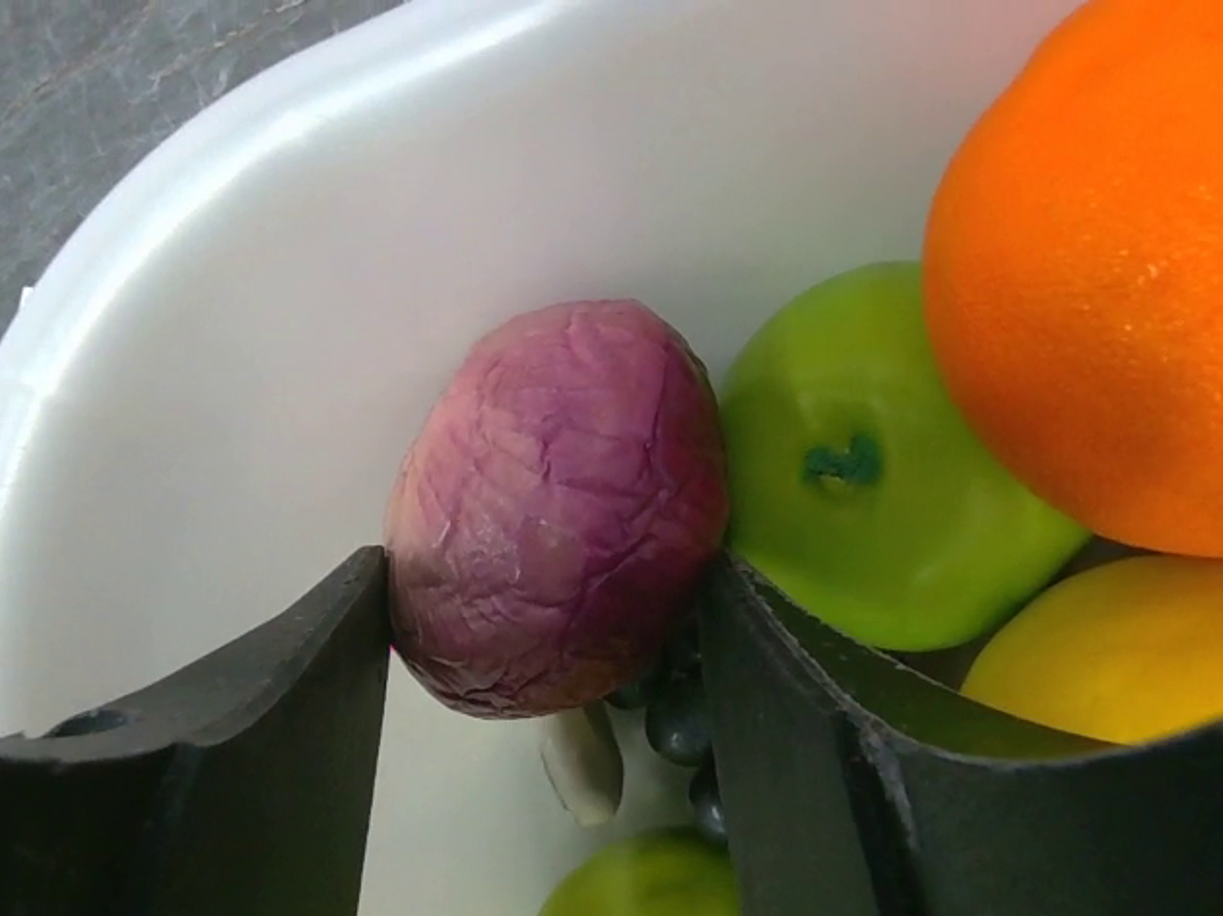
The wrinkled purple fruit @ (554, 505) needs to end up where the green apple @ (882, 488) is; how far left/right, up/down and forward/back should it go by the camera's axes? Right 0.054 metres, then up 0.002 metres, then forward 0.020 metres
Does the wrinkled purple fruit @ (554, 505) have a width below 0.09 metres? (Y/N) Y
